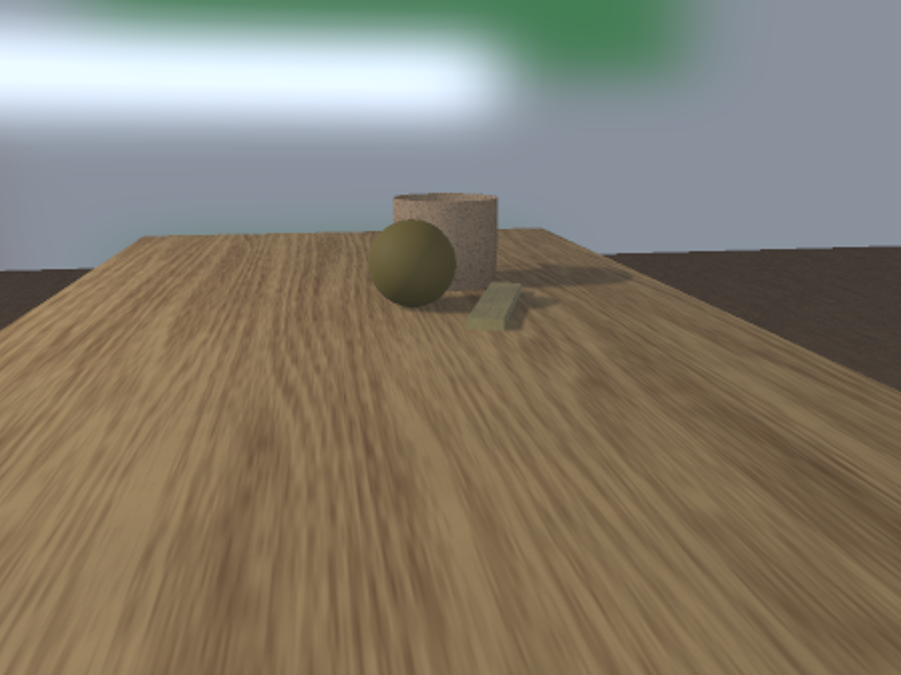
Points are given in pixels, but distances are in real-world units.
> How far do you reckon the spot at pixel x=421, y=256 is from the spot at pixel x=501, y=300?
70 mm.
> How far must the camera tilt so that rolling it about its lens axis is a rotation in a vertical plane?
14 degrees.
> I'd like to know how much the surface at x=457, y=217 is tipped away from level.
89 degrees.
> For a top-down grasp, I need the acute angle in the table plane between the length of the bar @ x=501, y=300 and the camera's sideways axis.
81 degrees.
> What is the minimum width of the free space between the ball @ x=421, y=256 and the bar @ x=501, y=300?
25 mm.
